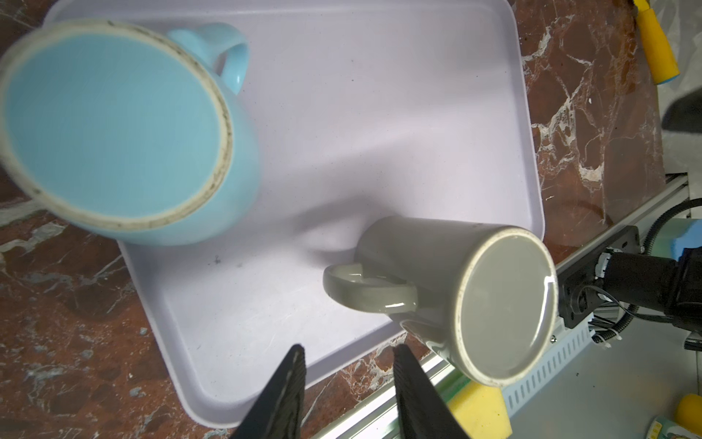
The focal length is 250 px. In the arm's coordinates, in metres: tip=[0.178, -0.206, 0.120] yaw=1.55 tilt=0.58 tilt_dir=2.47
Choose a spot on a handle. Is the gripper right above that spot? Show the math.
Handle: at (203, 44)
Spot straight below the gripper: (295, 285)
Offset right in the picture ≈ -0.050 m
Offset up in the picture ≈ 0.110 m
Picture right, in the arm's axes = (cos(yaw), sin(yaw)) = (cos(1.55), sin(1.55)) = (0.021, 1.000)
Picture up, in the arm's axes = (-sin(yaw), cos(yaw)) = (-1.000, 0.021)
Move = offset right · picture right + offset up · picture up = -0.050 · (0.021, 1.000) + 0.110 · (-1.000, 0.021) = (-0.111, -0.048) m
Goal = tip + move = (0.178, -0.206) + (-0.111, -0.048) = (0.067, -0.254) m
Length of the move = √((-0.111)² + (-0.048)²) = 0.121 m
Lined up (within 0.02 m)? 0.121 ≥ 0.02, so no
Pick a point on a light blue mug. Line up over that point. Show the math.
Light blue mug: at (128, 136)
Spot straight below the gripper: (295, 285)
Offset right in the picture ≈ -0.068 m
Offset up in the picture ≈ 0.074 m
Picture right, in the arm's axes = (cos(yaw), sin(yaw)) = (cos(1.55), sin(1.55)) = (0.021, 1.000)
Picture up, in the arm's axes = (-sin(yaw), cos(yaw)) = (-1.000, 0.021)
Move = offset right · picture right + offset up · picture up = -0.068 · (0.021, 1.000) + 0.074 · (-1.000, 0.021) = (-0.075, -0.066) m
Goal = tip + move = (0.178, -0.206) + (-0.075, -0.066) = (0.103, -0.272) m
Length of the move = √((-0.075)² + (-0.066)²) = 0.100 m
Already lined up (within 0.02 m)? 0.100 ≥ 0.02, so no
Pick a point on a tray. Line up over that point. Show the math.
Tray: at (384, 95)
Spot straight below the gripper: (295, 285)
Offset right in the picture ≈ 0.077 m
Offset up in the picture ≈ 0.152 m
Picture right, in the arm's axes = (cos(yaw), sin(yaw)) = (cos(1.55), sin(1.55)) = (0.021, 1.000)
Picture up, in the arm's axes = (-sin(yaw), cos(yaw)) = (-1.000, 0.021)
Move = offset right · picture right + offset up · picture up = 0.077 · (0.021, 1.000) + 0.152 · (-1.000, 0.021) = (-0.150, 0.080) m
Goal = tip + move = (0.178, -0.206) + (-0.150, 0.080) = (0.028, -0.126) m
Length of the move = √((-0.150)² + 0.080²) = 0.170 m
Already lined up (within 0.02 m)? 0.170 ≥ 0.02, so no
